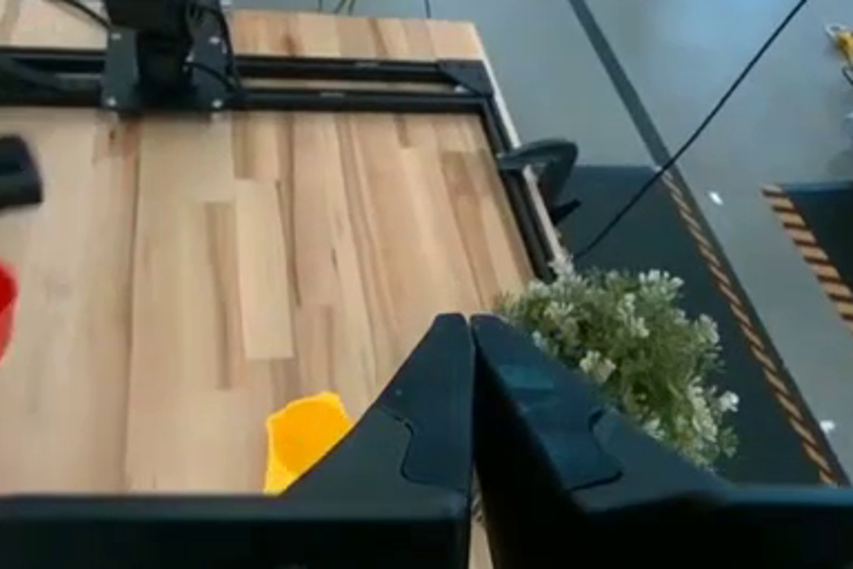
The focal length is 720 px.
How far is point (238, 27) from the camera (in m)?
0.894
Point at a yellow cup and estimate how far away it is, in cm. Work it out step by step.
Location: (309, 425)
Opposite edges: (268, 461), (338, 400)
Size in pixels = √((338 - 268)² + (461 - 400)²) = 93 px
True size ≈ 7.1 cm
Distance from the camera = focal length × true size / size in pixels = 720 × 7.1 / 93 = 55.0 cm
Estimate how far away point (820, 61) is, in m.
2.883
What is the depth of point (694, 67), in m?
2.664
